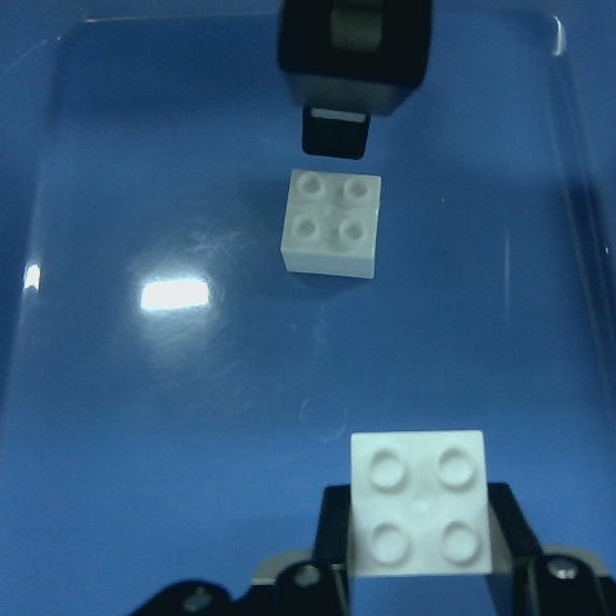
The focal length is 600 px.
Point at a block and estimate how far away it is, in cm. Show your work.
Position in the image: (419, 481)
Edges: (420, 431), (420, 574)
Size in pixels = 574 − 431 = 143 px
Real size ≈ 3.1 cm
Depth = focal length × real size ÷ size in pixels = 600 × 3.1 ÷ 143 = 13.0 cm
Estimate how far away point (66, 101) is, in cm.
24.2
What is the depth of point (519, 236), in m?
0.225
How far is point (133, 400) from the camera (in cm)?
20.3
